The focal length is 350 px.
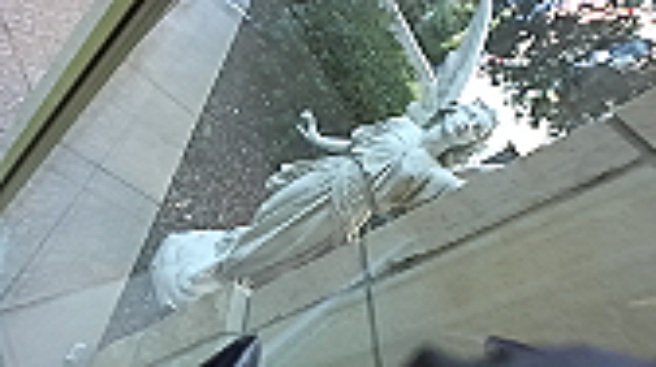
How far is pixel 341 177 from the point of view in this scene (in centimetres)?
98.3
